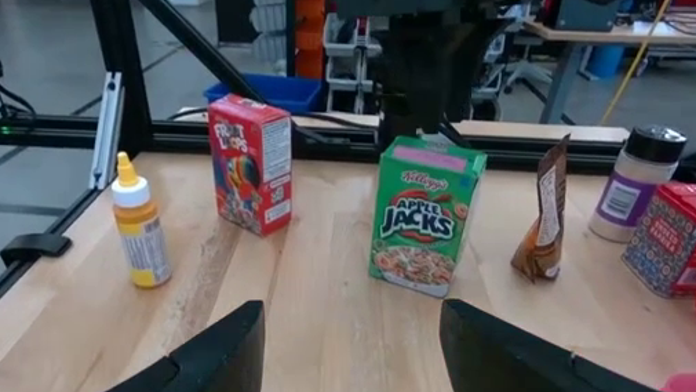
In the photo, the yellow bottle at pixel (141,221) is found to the left of the gripper.
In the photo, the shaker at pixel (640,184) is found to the right of the gripper.
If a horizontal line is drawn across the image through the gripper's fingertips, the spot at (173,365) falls below it.
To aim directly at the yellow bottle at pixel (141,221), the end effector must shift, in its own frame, down.
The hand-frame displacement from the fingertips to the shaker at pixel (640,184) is 0.305 meters right, 0.040 meters down and 0.319 meters forward.
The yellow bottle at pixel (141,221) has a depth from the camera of 0.354 meters.
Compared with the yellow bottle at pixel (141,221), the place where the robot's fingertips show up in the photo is lower.
